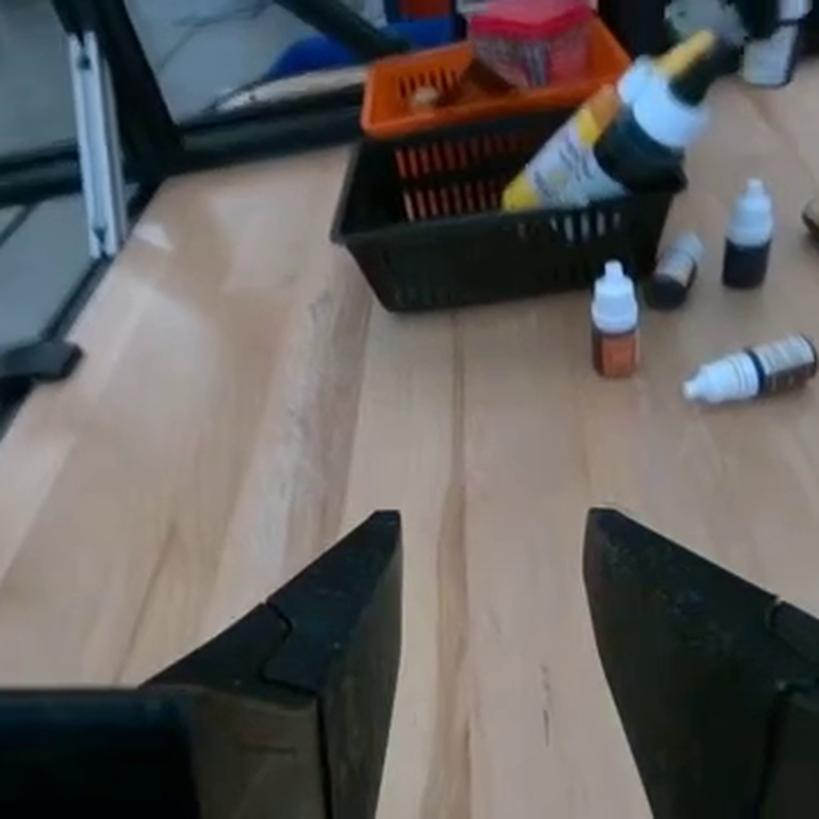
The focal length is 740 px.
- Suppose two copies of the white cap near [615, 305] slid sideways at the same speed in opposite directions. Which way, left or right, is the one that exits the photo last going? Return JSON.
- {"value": "left"}
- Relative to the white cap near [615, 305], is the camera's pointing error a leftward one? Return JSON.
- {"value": "yes"}
